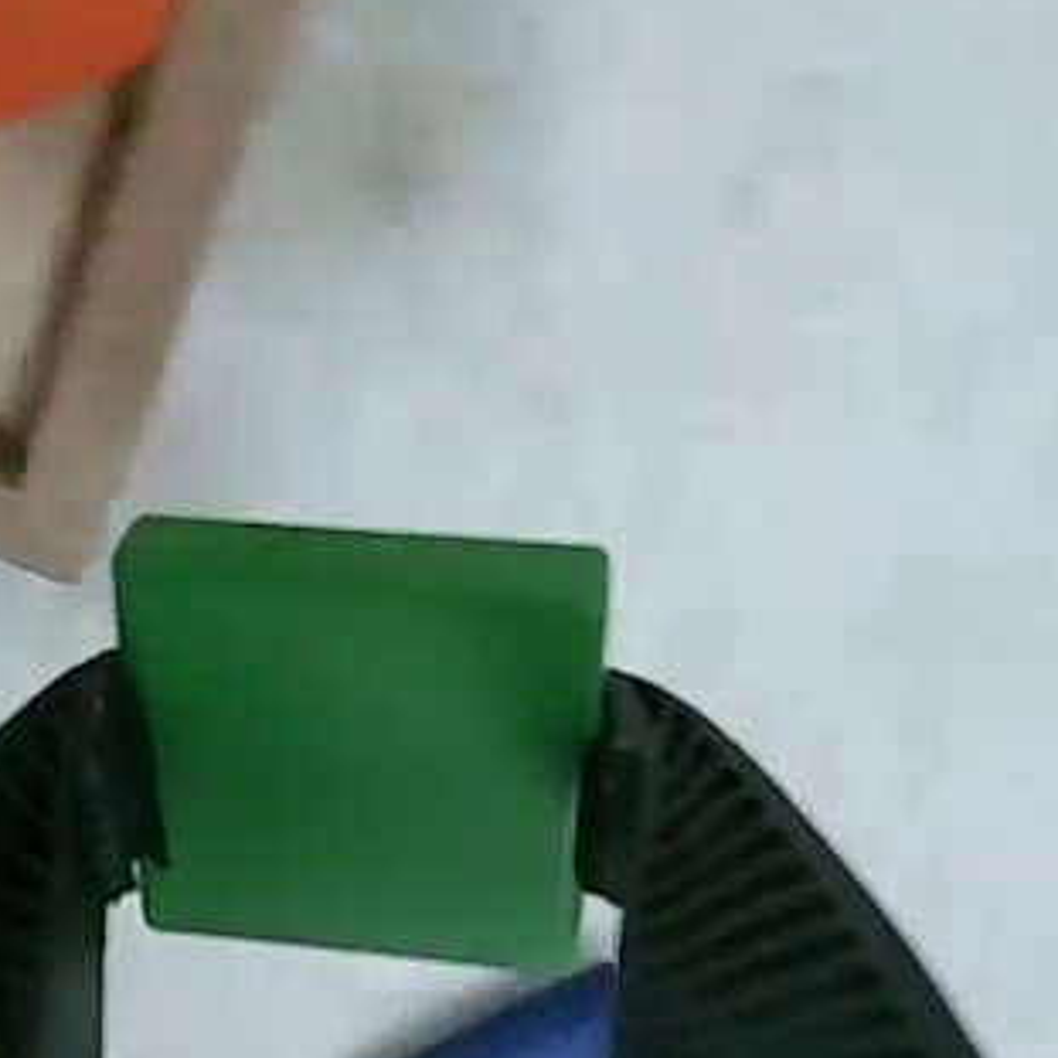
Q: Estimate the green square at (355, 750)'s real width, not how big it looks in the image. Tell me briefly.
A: Around 4 centimeters, I'd say.
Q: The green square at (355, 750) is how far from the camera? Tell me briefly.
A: 12 centimeters.
